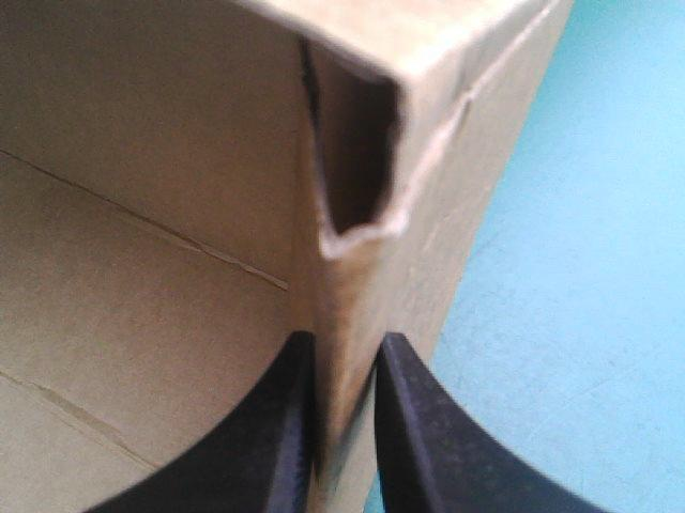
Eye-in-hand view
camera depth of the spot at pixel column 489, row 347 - 25.1 centimeters
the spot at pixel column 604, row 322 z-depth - 25.7 centimeters
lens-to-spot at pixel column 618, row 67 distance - 33.8 centimeters
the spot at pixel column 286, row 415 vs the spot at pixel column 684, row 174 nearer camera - the spot at pixel column 286, row 415
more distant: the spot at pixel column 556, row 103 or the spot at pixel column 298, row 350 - the spot at pixel column 556, row 103
